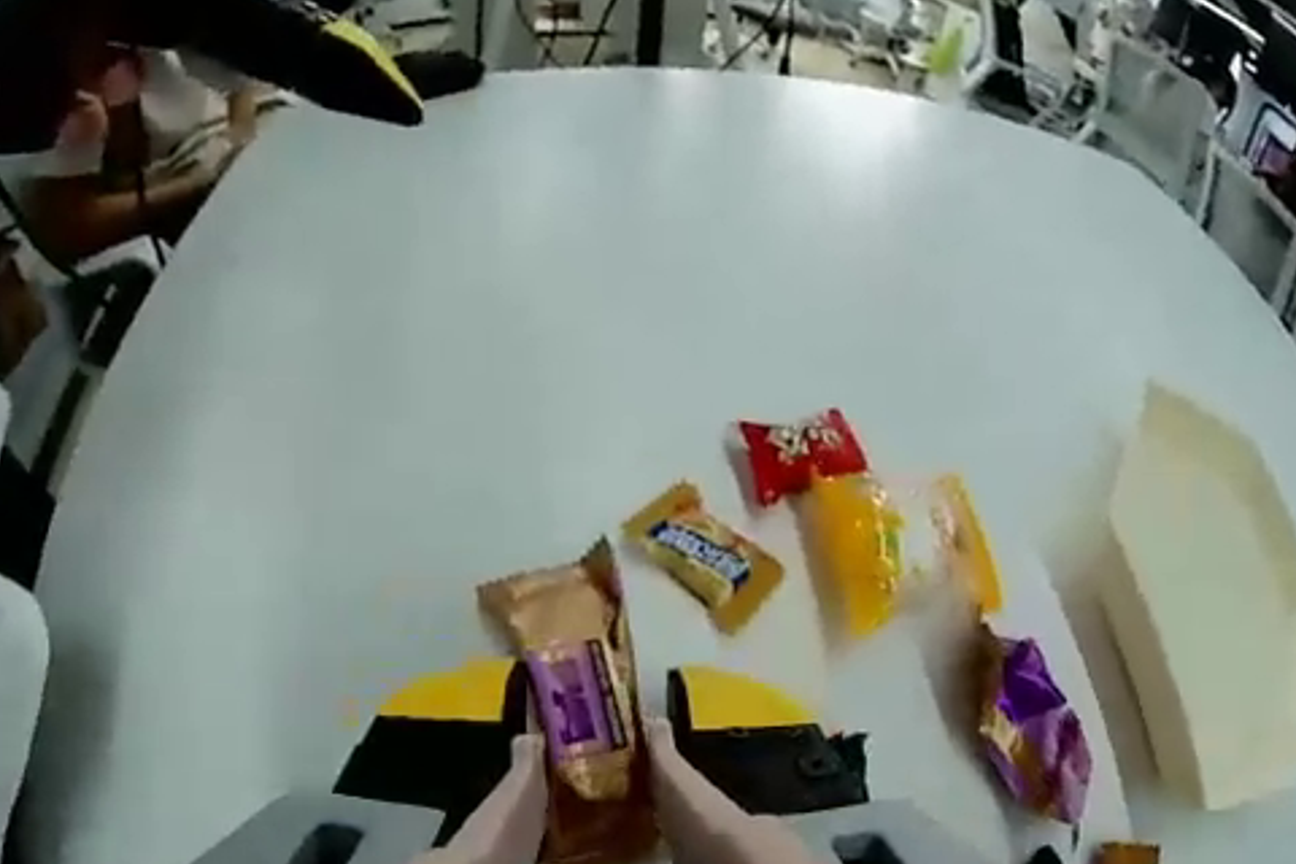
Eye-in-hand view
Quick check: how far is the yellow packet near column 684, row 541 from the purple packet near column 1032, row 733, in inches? They're about 4.7in apart.
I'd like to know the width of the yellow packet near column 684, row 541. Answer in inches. It measures about 0.8in.
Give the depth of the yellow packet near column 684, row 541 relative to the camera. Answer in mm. It's about 155mm away.
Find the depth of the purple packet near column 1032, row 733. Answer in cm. About 10.2cm.
